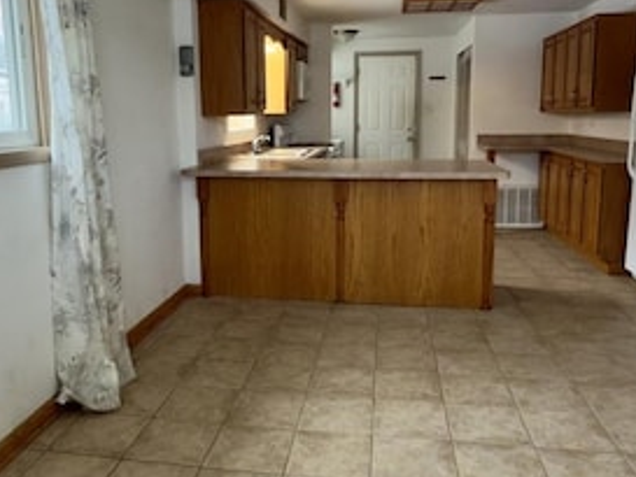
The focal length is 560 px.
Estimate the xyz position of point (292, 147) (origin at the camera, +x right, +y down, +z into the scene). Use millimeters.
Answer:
(-335, -1097, 6462)

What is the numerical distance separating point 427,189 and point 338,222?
62 centimetres

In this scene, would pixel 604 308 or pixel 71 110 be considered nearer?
pixel 71 110

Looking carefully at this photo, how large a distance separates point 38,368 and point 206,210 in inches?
70.0

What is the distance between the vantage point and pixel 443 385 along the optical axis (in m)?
2.75

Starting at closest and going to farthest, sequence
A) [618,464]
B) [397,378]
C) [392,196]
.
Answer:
[618,464] → [397,378] → [392,196]

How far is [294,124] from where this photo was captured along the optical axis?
7.11m

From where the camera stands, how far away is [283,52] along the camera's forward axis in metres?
5.26

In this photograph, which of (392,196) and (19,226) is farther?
(392,196)

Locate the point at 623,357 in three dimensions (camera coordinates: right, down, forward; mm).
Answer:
(1586, 606, 3072)

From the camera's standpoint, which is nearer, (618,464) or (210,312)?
(618,464)

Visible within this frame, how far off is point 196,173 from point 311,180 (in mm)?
776

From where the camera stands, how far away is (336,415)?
2.47 m

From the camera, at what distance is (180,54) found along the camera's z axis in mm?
3627

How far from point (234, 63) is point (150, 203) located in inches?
46.7

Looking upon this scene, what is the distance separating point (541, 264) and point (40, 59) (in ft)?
13.4

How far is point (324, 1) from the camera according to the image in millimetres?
5256

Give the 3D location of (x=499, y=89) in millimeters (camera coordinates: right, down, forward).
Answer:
(1929, -1641, 6026)

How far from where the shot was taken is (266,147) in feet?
20.3

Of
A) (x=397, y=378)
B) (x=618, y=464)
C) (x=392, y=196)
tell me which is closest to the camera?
(x=618, y=464)

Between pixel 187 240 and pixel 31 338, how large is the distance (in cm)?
174

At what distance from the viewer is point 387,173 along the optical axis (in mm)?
3591

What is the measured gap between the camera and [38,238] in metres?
2.29
